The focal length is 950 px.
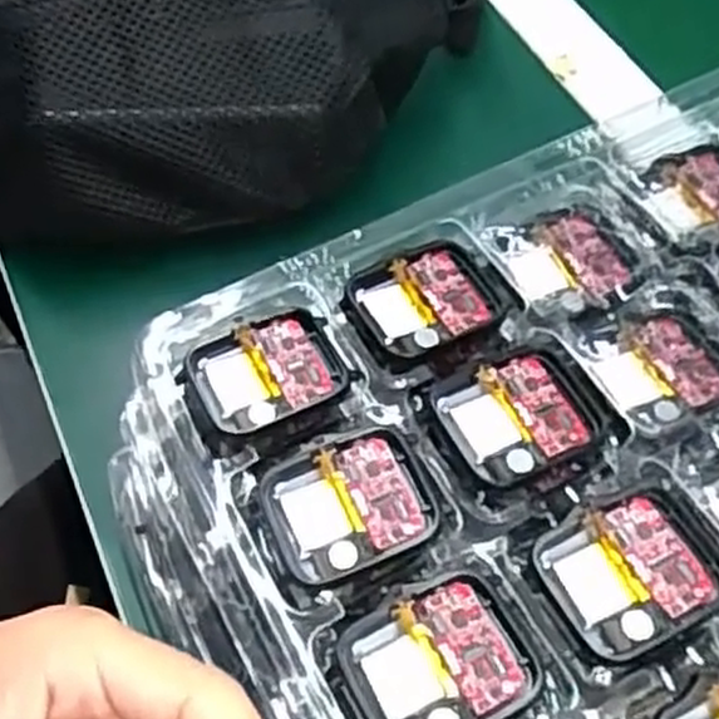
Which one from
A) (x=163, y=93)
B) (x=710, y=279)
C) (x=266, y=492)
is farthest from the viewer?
(x=163, y=93)

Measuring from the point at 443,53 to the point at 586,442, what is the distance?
28.8 cm

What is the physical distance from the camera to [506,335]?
0.30 m

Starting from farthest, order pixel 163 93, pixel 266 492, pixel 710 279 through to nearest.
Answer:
pixel 163 93 → pixel 710 279 → pixel 266 492

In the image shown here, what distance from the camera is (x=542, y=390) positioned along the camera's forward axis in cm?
28.1

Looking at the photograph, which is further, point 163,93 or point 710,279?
point 163,93

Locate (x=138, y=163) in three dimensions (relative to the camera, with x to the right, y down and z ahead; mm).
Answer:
(-96, -84, 404)

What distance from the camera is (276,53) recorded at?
0.41 m

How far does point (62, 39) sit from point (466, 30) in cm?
21.8

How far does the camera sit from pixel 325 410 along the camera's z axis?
276 mm

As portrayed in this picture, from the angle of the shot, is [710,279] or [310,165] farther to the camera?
[310,165]

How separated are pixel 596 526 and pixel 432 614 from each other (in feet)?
0.17

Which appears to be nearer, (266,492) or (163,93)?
(266,492)

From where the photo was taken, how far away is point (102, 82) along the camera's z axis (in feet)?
1.28

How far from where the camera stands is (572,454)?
0.27 meters

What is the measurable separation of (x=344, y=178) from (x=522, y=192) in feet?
0.38

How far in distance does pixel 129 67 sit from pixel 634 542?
27.6 cm

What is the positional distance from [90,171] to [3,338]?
931mm

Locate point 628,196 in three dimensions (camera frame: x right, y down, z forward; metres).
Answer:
(0.090, -0.056, 0.337)

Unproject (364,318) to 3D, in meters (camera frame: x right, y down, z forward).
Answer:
(0.001, -0.013, 0.298)

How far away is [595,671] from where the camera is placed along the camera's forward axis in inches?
9.62

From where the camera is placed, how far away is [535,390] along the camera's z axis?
281mm

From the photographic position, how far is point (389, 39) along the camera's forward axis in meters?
0.44
